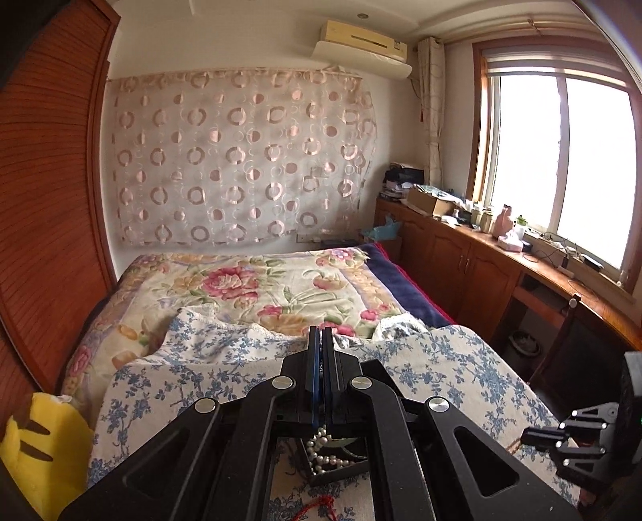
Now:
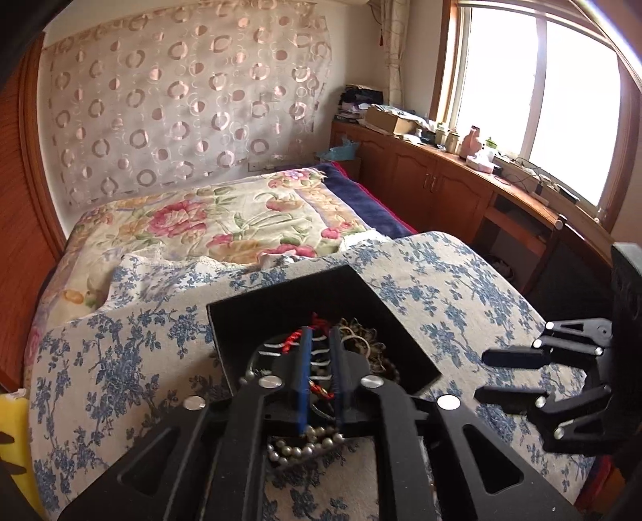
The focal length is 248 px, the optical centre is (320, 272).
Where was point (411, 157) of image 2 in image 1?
[448, 238]
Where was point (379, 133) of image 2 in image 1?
[420, 214]
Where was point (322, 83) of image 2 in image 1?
[368, 161]
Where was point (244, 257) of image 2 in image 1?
[291, 329]
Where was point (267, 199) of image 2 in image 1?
[314, 277]
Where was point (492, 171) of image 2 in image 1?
[521, 250]
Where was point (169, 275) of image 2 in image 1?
[222, 336]
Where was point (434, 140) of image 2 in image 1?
[470, 220]
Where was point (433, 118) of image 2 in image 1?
[470, 197]
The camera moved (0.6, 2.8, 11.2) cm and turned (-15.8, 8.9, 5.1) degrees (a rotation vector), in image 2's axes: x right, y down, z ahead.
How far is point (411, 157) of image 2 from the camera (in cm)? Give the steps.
In image 1: (448, 238)
Lens distortion: too large to triangulate
Depth ≈ 137.1 cm
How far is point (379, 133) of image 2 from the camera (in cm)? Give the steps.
In image 1: (420, 214)
Lens distortion: too large to triangulate
Depth ≈ 152.1 cm
